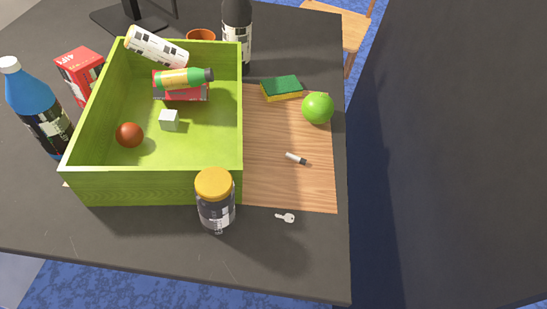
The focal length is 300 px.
how far away is the can seen at x=156, y=48 from the camera in this shot
Report lengths in m.
0.665
How much further from the lens than the jar seen at x=215, y=199 is the key seen at x=286, y=217? Report lengths in m.
0.132
How far into the scene is the sponge seen at x=280, y=87, counting from the camera? Report lengths in m.
0.816
